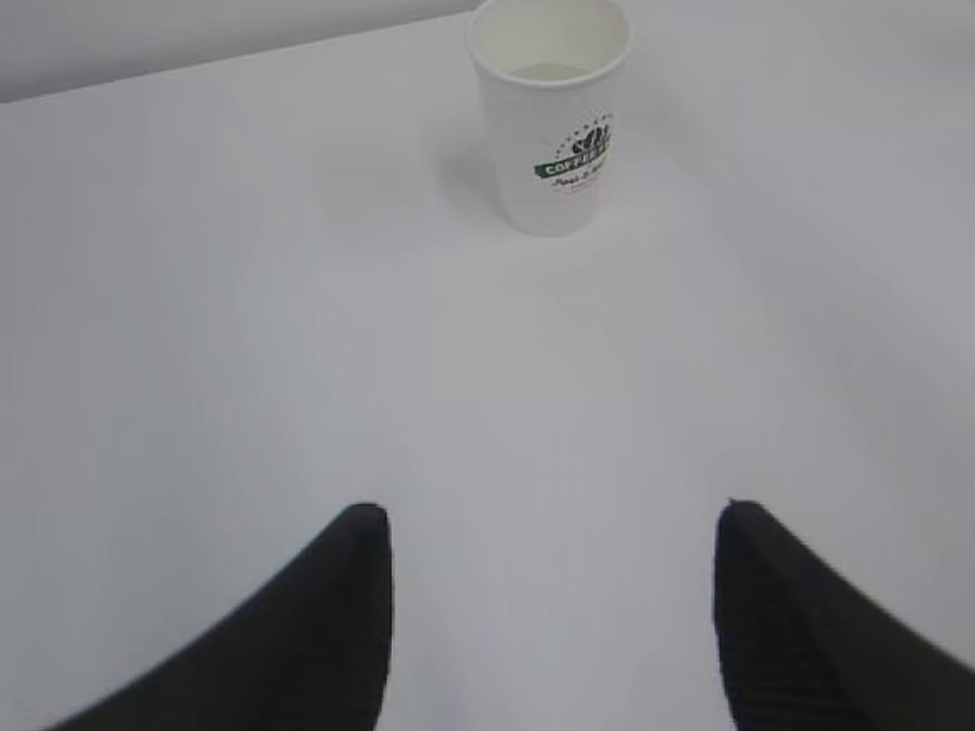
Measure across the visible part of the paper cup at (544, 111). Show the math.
Real size ≈ 6.8 cm
Endpoints: (486, 123), (613, 97)
Size in pixels = √((613 − 486)² + (123 − 97)²) = 130 px
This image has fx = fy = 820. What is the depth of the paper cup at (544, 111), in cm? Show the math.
Distance from the camera = focal length × real size ÷ size in pixels = 820 × 6.8 ÷ 130 = 42.9 cm
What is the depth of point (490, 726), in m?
0.319
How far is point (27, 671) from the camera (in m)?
0.335
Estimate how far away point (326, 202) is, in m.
0.505
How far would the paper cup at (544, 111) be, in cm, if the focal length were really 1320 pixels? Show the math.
Distance from the camera = focal length × real size ÷ size in pixels = 1320 × 6.8 ÷ 130 = 69.0 cm
